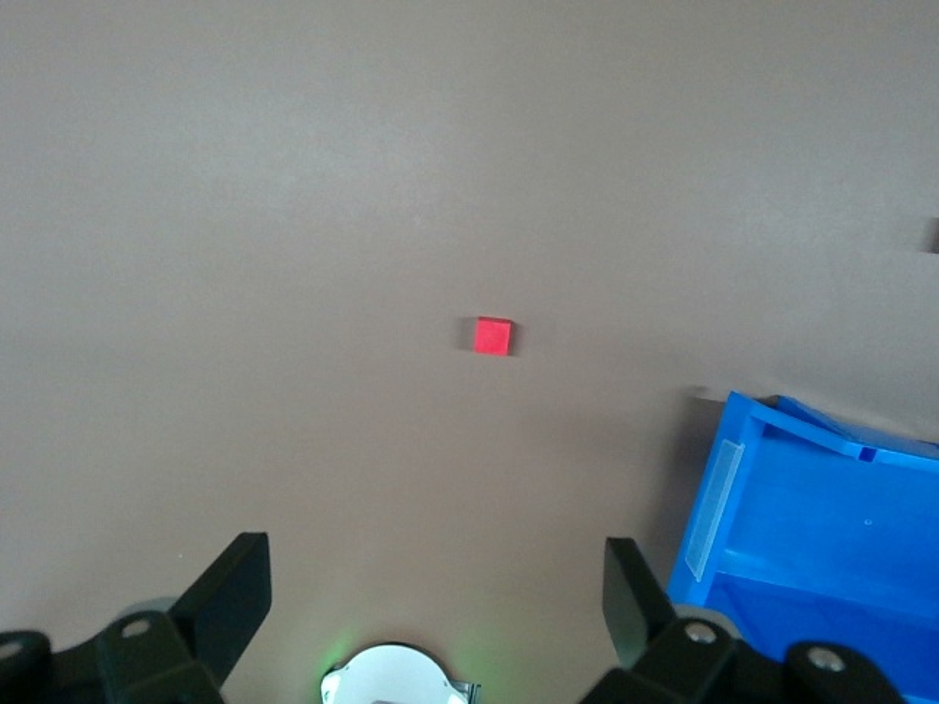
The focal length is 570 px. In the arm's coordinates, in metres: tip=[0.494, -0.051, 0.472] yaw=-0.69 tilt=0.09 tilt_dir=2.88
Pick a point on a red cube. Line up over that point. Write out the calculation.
Red cube: pixel (492, 338)
Going straight down, the gripper lands at: (500, 360)
Gap right in the image ≈ -0.008 m
Gap up in the image ≈ 0.027 m
Image right, in the arm's axes = (cos(yaw), sin(yaw)) = (cos(-0.69), sin(-0.69)) = (0.771, -0.637)
Image up, in the arm's axes = (-sin(yaw), cos(yaw)) = (0.637, 0.771)
Move = gap right × image right + gap up × image up = -0.008 × (0.771, -0.637) + 0.027 × (0.637, 0.771) = (0.011, 0.026) m
Goal = tip + move = (0.494, -0.051) + (0.011, 0.026) = (0.505, -0.025) m
Distance to move = √(0.011² + 0.026²) = 0.028 m
Lined up before moving (within 0.02 m)? 0.028 ≥ 0.02, so no
